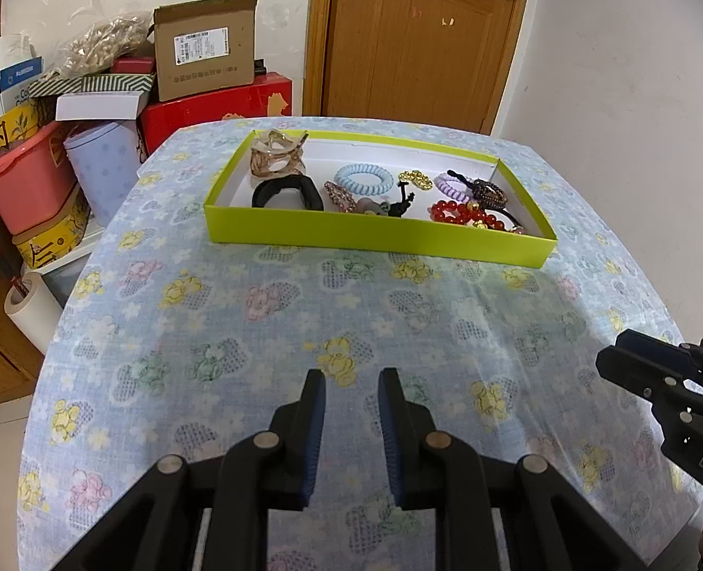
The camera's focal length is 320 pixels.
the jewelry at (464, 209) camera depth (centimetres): 27
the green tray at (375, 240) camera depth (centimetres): 23
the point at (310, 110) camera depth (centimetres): 93
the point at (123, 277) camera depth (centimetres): 19
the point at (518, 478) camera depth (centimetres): 6
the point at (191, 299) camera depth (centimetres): 19
